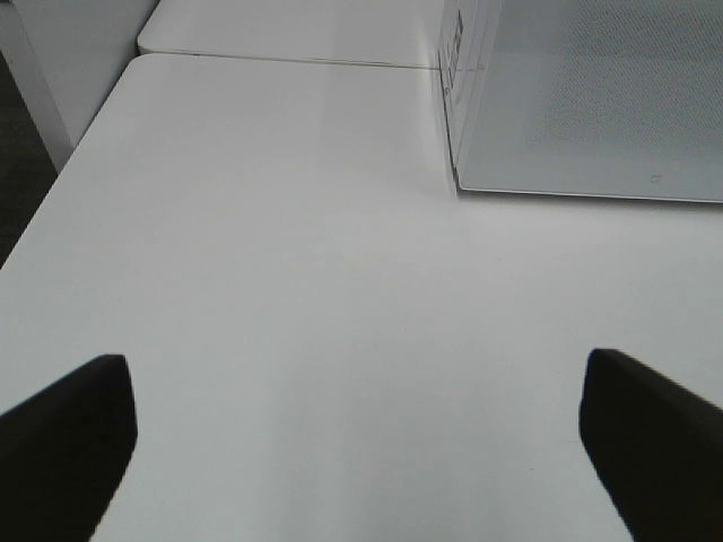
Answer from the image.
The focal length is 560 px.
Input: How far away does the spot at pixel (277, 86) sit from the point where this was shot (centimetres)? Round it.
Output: 65 centimetres.
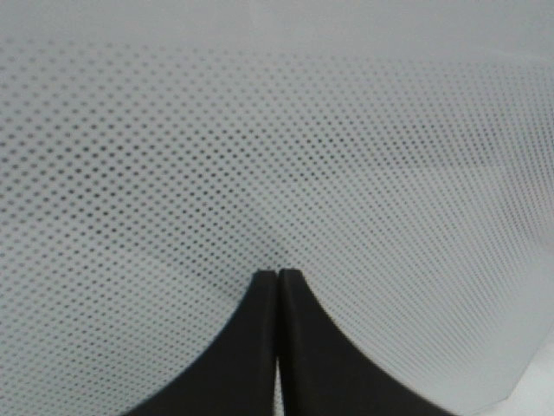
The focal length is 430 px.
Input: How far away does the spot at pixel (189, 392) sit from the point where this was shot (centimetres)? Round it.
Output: 6 centimetres.
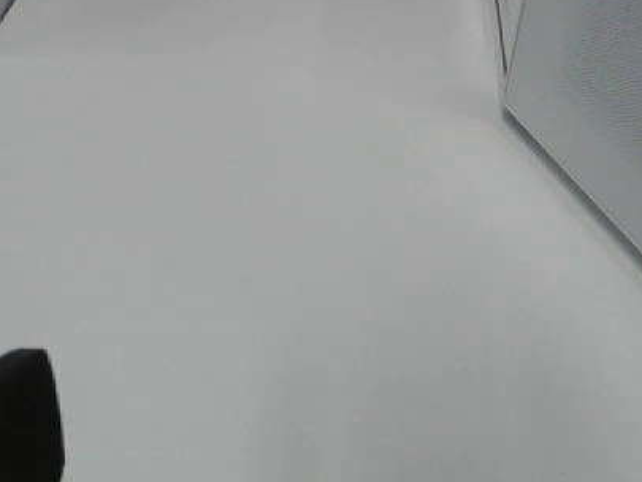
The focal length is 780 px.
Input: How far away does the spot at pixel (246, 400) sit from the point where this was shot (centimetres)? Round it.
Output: 40 centimetres.
